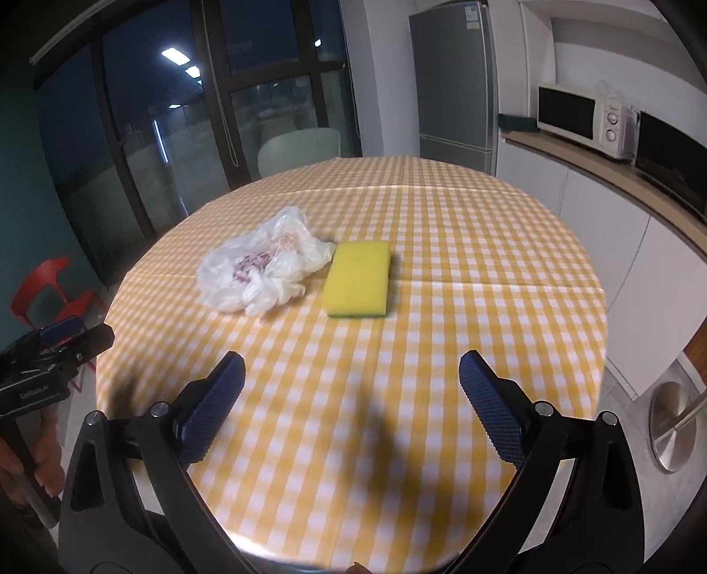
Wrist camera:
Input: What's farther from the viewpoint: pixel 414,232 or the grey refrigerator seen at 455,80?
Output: the grey refrigerator seen at 455,80
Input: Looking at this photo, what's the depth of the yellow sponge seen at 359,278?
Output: The depth is 25 cm.
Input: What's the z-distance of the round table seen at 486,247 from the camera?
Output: About 30 cm.
